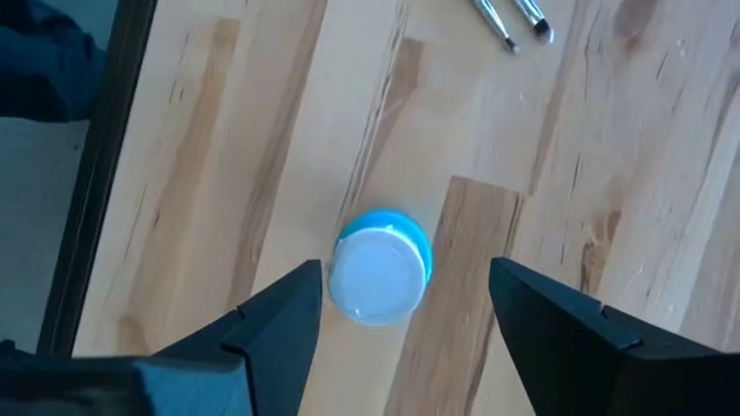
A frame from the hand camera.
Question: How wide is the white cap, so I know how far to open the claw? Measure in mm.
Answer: About 25 millimeters

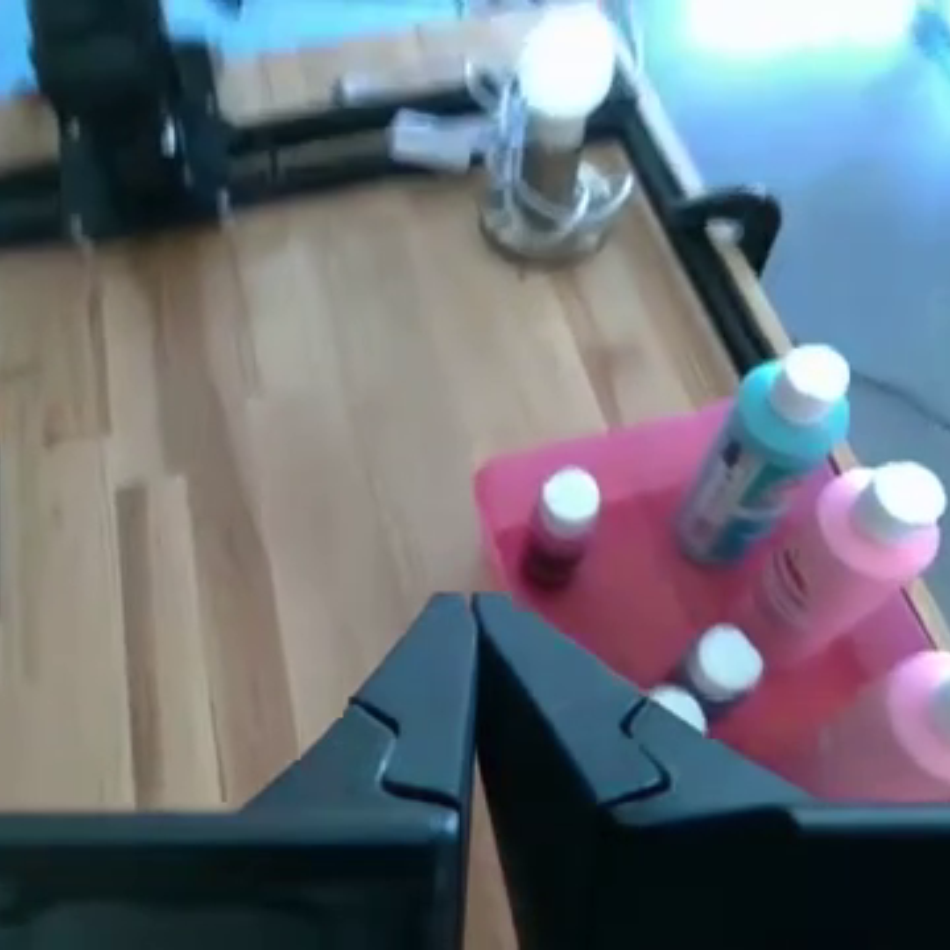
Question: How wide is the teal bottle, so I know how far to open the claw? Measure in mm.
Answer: About 42 millimeters

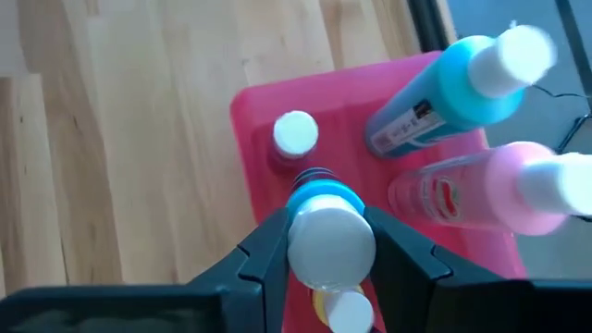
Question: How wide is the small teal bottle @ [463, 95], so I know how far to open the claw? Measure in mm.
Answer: About 45 millimeters

